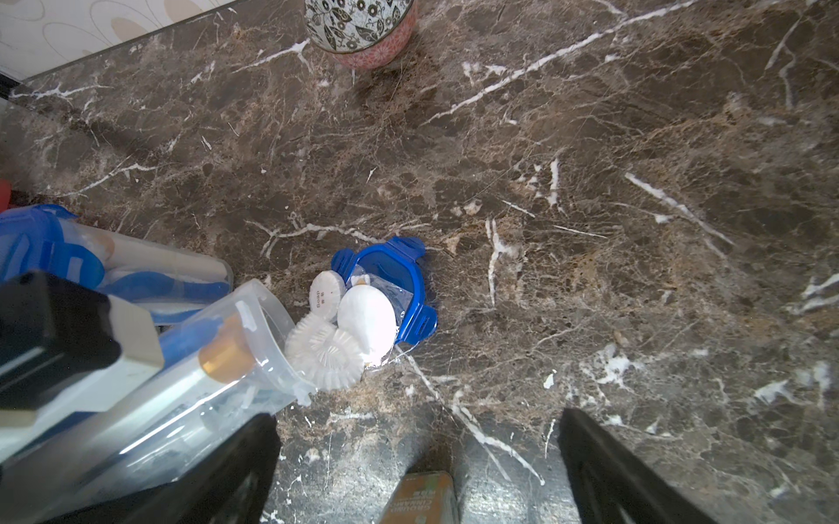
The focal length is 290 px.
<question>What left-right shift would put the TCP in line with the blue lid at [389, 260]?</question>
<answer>It comes to 2.5 cm to the left.</answer>
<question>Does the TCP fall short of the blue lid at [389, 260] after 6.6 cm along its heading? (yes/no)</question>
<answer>yes</answer>
